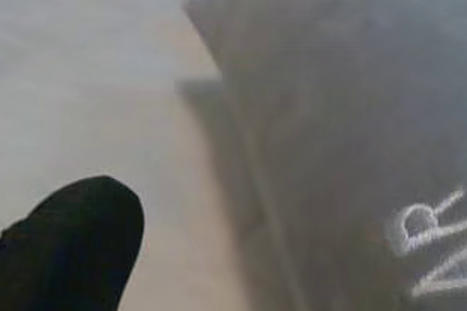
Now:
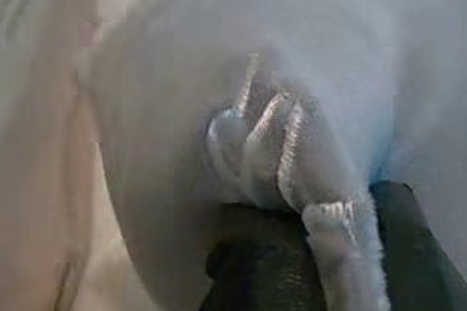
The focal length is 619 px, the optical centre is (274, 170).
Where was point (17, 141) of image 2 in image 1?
out of view
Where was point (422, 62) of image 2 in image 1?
out of view
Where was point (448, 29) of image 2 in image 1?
out of view
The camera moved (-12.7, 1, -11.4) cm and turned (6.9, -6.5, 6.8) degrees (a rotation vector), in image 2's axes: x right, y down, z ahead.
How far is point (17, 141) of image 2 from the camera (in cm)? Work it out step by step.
In image 1: out of view, so can't triangulate
Depth by eye ~ 47.1 cm
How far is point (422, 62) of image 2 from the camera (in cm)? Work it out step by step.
In image 1: out of view, so can't triangulate
Depth by eye ~ 11.6 cm
